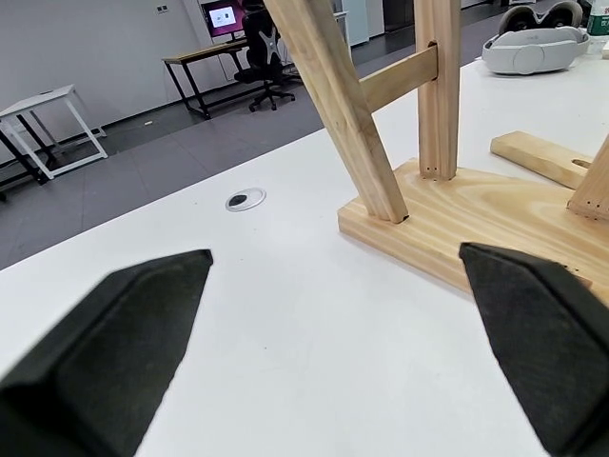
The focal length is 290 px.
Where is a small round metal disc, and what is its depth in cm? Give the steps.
Pixel: (248, 199)
Edge pixels: (225, 206), (266, 193)
Apparent size = sqrt((266 - 225)^2 + (206 - 193)^2) = 43 px
Actual size ≈ 6.0 cm
Distance = focal length * actual size / apparent size = 290 * 6.0 / 43 = 40.5 cm
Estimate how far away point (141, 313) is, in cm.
6.4
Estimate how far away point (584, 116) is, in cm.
43.3
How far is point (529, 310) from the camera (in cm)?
6.6
